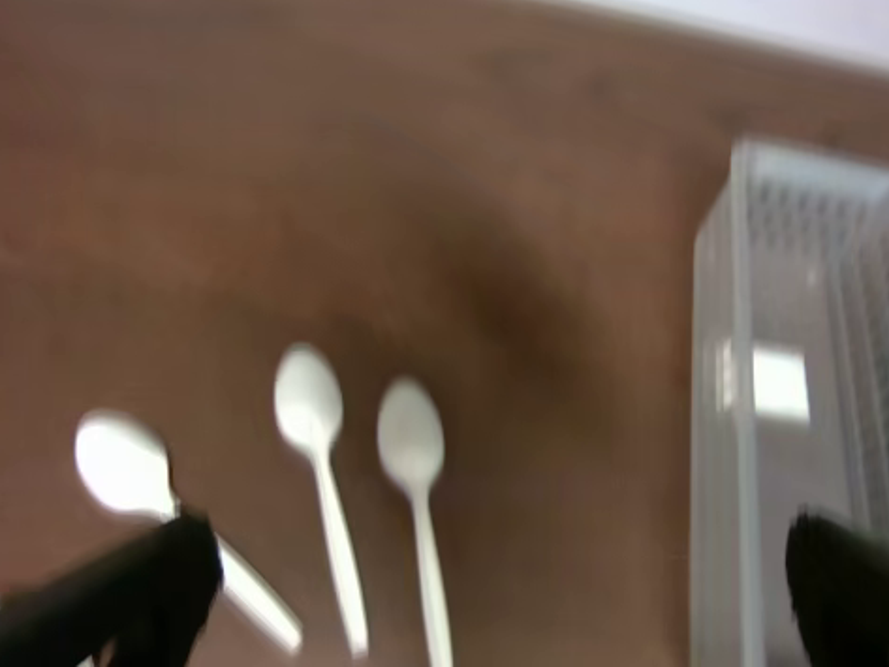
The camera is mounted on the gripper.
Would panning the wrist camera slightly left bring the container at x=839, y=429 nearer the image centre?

no

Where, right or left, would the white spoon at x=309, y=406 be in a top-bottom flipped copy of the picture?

left

